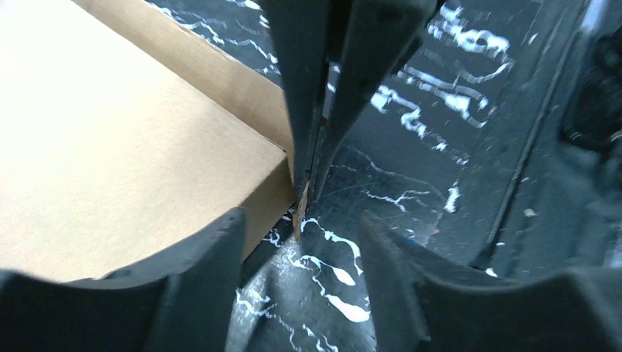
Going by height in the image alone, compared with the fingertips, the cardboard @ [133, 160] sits higher.
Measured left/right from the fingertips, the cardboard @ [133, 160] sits 8.4 cm to the left.
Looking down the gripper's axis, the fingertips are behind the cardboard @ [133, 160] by 2.6 cm.
